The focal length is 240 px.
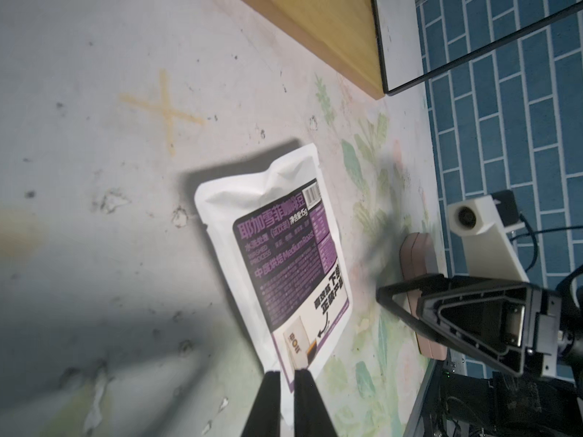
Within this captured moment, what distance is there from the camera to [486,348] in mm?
186

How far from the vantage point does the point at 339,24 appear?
219 millimetres

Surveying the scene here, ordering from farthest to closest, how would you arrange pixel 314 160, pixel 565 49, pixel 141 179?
pixel 565 49 → pixel 314 160 → pixel 141 179

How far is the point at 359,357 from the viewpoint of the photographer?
0.20m

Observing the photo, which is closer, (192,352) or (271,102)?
(192,352)

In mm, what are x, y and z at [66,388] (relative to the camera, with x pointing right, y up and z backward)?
(-64, -45, -65)

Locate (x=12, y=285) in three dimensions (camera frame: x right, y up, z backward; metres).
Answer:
(-0.072, -0.016, -0.060)

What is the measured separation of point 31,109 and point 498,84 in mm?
757

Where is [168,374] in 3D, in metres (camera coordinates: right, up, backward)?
(-0.046, -0.054, -0.087)

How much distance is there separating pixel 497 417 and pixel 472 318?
255 mm

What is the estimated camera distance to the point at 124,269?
0.08 m

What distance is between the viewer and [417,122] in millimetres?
491

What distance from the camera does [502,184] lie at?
565 millimetres

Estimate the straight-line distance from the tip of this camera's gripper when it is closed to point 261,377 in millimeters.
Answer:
36

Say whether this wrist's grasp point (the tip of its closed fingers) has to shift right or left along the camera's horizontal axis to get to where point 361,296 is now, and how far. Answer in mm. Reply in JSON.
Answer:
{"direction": "right", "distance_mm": 65}

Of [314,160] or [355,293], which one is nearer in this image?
[314,160]

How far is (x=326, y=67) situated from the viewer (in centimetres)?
21.3

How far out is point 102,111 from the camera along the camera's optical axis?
0.267 ft

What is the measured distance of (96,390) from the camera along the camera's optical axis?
7.1 centimetres

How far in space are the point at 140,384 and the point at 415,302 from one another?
24.6cm

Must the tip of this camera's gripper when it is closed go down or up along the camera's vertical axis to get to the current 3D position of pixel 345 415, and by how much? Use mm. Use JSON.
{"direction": "down", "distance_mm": 84}

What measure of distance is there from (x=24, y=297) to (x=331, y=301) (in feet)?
0.48

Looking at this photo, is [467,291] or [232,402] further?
[467,291]

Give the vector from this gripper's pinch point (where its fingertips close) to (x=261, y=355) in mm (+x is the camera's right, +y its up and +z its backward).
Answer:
(-13, -7, -24)

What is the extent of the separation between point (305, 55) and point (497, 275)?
0.23 meters

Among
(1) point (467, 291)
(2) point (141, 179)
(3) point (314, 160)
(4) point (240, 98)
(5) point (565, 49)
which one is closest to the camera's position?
(2) point (141, 179)

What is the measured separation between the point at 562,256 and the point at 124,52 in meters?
0.77
